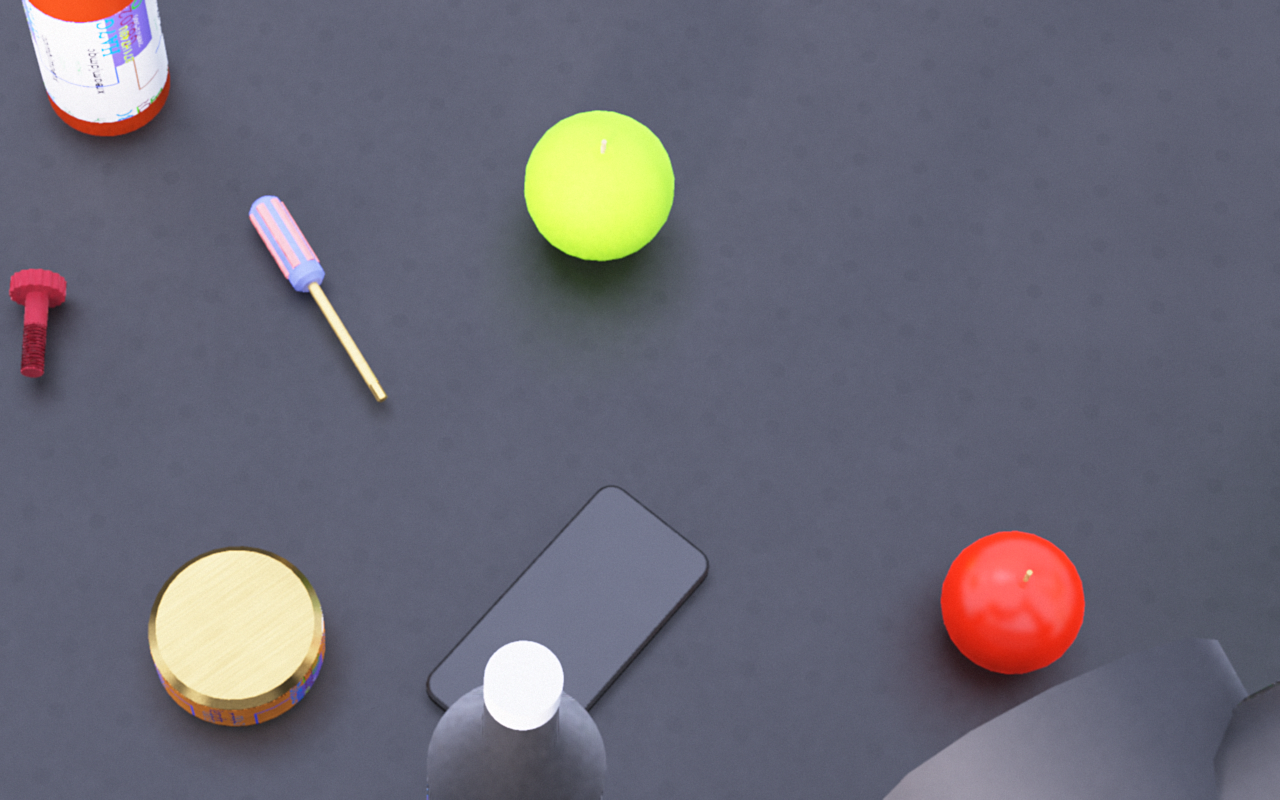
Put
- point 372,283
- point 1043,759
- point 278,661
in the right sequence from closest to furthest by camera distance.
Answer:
point 1043,759 < point 278,661 < point 372,283

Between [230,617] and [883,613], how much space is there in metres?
0.33

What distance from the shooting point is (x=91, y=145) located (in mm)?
1428

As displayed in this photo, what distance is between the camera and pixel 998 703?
4.366 ft

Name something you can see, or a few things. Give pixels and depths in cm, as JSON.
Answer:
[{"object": "screwdriver", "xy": [304, 272], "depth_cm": 138.5}, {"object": "bolt", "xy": [36, 304], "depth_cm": 136.5}]

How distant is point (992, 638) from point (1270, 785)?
64.4 cm

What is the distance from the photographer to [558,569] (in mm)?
1336

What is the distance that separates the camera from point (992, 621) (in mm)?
1287

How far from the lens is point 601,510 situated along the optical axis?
135.1 centimetres

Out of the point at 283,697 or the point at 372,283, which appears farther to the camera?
the point at 372,283

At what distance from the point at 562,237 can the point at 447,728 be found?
0.36 m

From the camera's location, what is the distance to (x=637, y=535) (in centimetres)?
134.7

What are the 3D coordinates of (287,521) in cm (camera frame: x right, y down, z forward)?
(-18.1, 6.2, 134.6)

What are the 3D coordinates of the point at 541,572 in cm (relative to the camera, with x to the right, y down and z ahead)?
(-5.0, 8.8, 133.5)

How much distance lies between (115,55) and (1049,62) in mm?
522

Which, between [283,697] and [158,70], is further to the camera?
[158,70]

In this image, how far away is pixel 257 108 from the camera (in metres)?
1.45

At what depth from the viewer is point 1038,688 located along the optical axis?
1.33m
